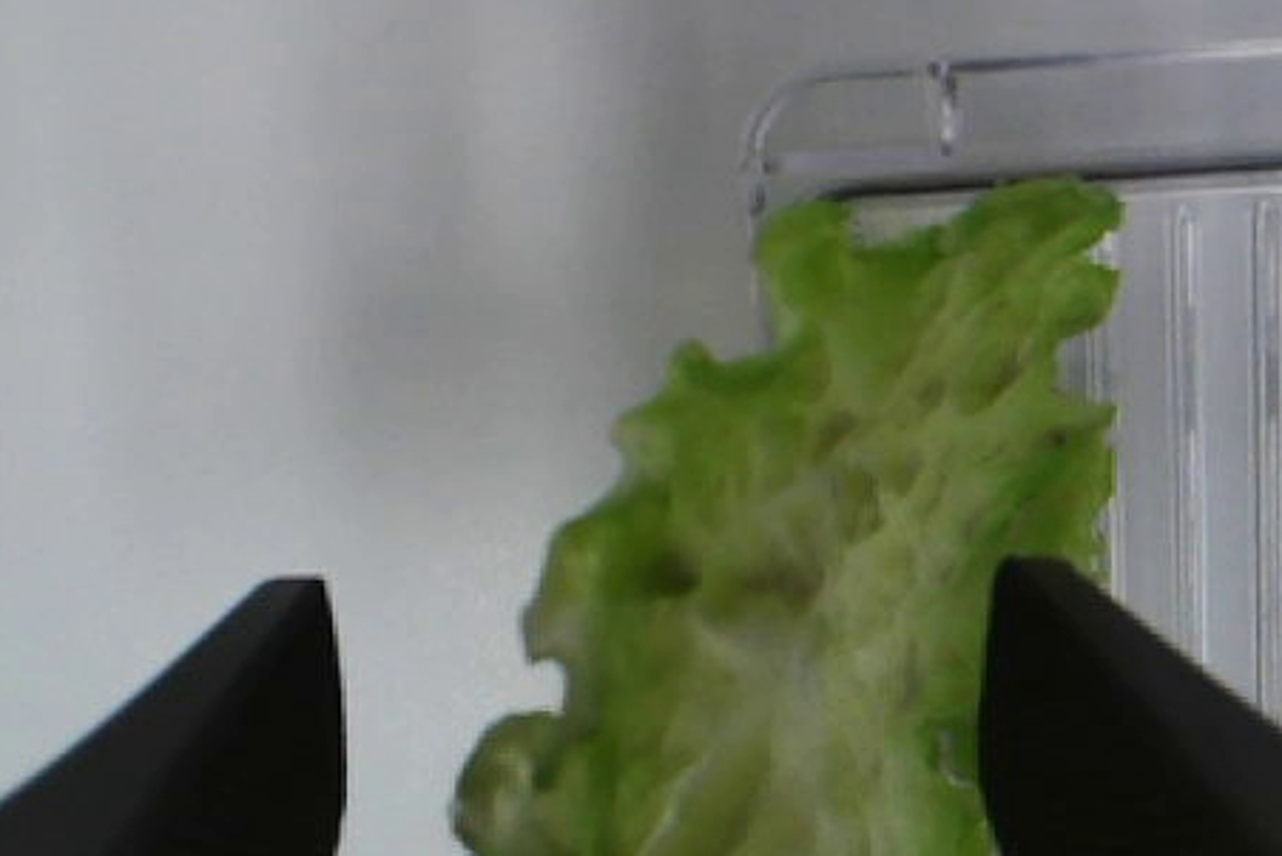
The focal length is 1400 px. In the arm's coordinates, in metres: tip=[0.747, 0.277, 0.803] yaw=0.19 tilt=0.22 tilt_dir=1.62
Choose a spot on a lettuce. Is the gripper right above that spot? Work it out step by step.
Lettuce: at (734, 843)
Spot straight below the gripper: (651, 668)
Error right in the picture ≈ 0.009 m
Error up in the picture ≈ -0.019 m
Picture right, in the arm's axes = (cos(yaw), sin(yaw)) = (cos(0.19), sin(0.19)) = (0.982, 0.189)
Picture up, in the arm's axes = (-sin(yaw), cos(yaw)) = (-0.189, 0.982)
Move = error right × picture right + error up × picture up = 0.009 × (0.982, 0.189) + (-0.019) × (-0.189, 0.982) = (0.012, -0.017) m
Target = tip + move = (0.747, 0.277) + (0.012, -0.017) = (0.759, 0.260) m
Length of the move = √(0.012² + (-0.017)²) = 0.021 m
Lined up (within 0.02 m)? 0.021 ≥ 0.02, so no
